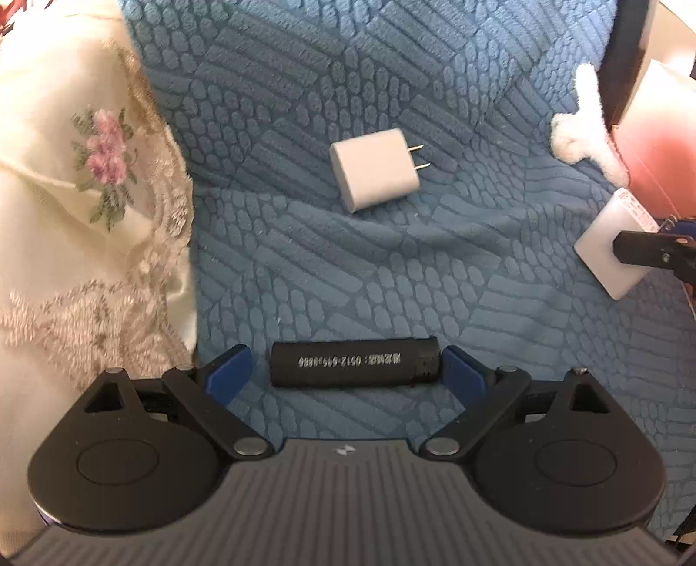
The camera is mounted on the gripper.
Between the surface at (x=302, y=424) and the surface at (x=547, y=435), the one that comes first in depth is the surface at (x=547, y=435).
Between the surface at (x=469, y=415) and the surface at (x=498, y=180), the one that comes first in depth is the surface at (x=469, y=415).
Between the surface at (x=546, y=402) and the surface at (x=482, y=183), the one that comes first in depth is the surface at (x=546, y=402).
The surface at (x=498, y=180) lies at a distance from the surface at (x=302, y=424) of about 8.3 inches.
